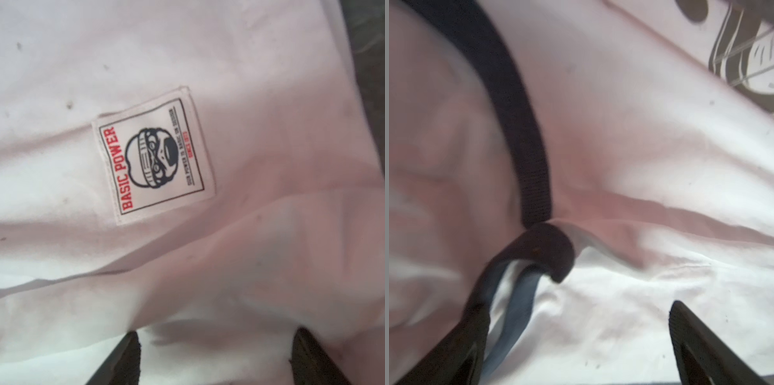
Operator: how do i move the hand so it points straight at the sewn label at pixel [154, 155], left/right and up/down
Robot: Jog 0.020 metres left and 0.057 metres up.
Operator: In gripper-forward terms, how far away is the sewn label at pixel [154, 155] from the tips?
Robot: Approx. 0.030 metres.
